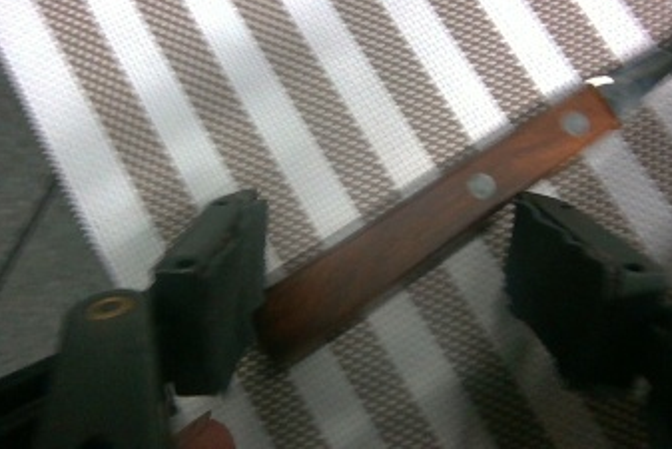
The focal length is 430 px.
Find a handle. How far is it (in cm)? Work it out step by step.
Location: (320, 300)
Endpoints: (260, 340), (609, 107)
Apparent span = √((609 − 260)² + (340 − 107)²) = 420 px
Physical span ≈ 10.2 cm
Distance from the camera = focal length × physical span / apparent span = 430 × 10.2 / 420 = 10.4 cm
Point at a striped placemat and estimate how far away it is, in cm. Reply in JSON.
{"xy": [308, 84], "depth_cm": 11.1}
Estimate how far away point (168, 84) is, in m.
0.111
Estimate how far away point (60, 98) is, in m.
0.111
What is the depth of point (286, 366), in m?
0.100
